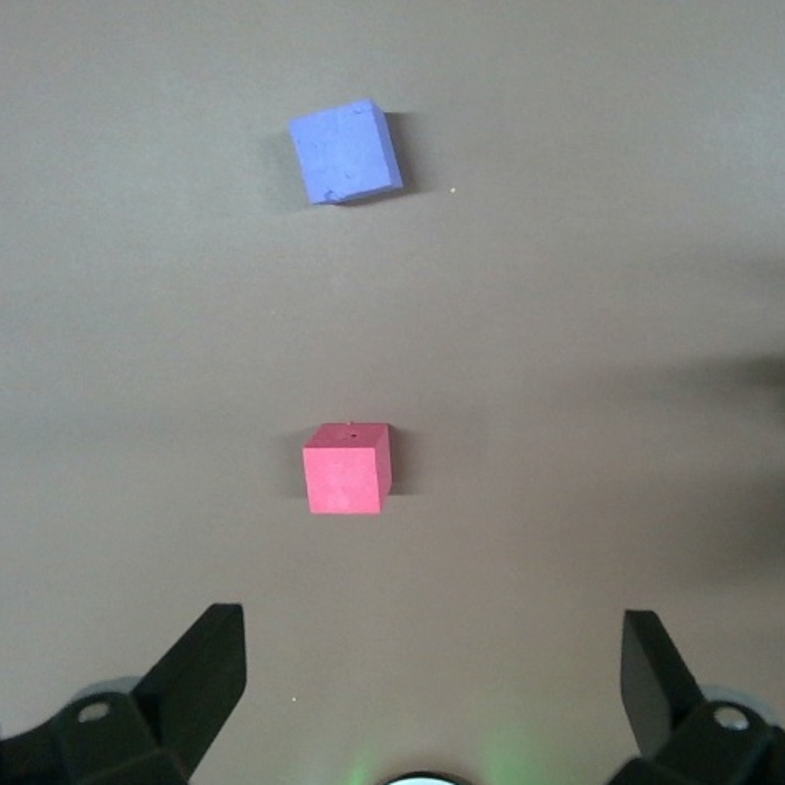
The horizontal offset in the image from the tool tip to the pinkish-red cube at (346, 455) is 0.094 m left.
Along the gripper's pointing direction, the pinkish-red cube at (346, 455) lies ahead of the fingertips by 0.356 m.
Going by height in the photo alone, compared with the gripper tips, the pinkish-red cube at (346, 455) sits higher.
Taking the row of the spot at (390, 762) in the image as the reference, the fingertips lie above it.
